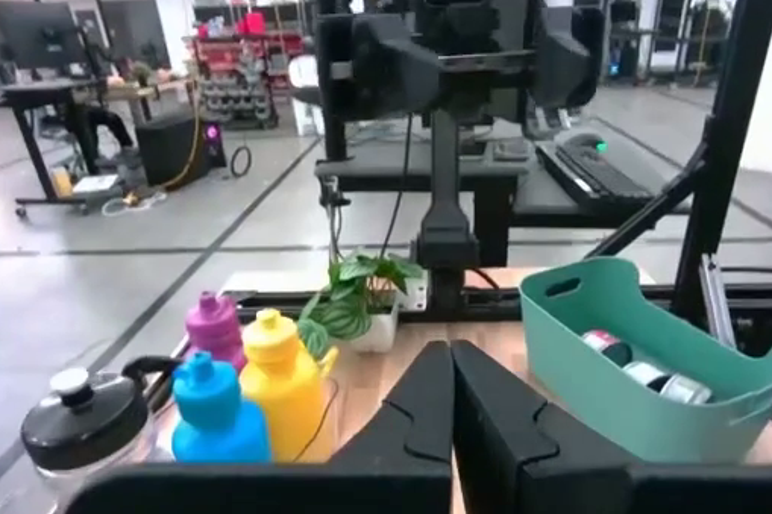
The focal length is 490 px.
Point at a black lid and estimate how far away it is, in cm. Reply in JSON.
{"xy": [87, 420], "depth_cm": 29.3}
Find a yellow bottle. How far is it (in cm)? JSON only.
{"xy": [282, 375], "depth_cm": 42.8}
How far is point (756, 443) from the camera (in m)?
0.51
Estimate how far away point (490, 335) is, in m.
0.72
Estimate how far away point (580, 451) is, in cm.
6.1
